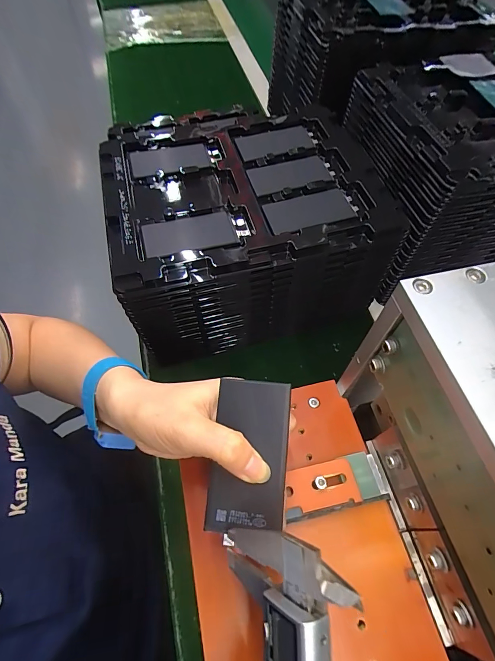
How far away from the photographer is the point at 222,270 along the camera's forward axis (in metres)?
0.30

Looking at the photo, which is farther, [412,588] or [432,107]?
[432,107]

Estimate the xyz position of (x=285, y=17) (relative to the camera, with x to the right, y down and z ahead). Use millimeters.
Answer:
(58, -470, 519)

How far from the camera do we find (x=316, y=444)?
0.871 ft

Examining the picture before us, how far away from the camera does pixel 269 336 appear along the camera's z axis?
411 millimetres

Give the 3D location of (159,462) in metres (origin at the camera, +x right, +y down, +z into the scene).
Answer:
(-0.094, 0.140, 0.366)

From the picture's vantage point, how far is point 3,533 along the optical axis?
0.20 m

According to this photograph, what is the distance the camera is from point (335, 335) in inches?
16.88

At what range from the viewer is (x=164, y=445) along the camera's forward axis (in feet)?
0.67

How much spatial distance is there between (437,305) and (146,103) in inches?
48.37

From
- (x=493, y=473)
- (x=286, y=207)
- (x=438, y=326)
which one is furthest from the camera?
(x=286, y=207)

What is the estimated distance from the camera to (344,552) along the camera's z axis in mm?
227

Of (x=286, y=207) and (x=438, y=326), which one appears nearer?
(x=438, y=326)

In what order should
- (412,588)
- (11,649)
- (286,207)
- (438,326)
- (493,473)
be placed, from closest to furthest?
(493,473), (438,326), (11,649), (412,588), (286,207)

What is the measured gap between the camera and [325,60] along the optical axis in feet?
1.48

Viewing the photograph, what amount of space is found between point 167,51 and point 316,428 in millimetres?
1070

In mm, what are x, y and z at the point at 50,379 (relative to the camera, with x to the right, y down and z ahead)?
(-189, 47, 332)

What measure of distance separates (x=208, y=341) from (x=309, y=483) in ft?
0.65

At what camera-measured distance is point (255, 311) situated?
1.196 feet

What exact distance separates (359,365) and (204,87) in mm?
1117

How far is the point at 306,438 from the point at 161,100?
1121 mm

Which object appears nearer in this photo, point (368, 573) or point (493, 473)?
point (493, 473)

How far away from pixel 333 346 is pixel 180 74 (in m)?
0.98
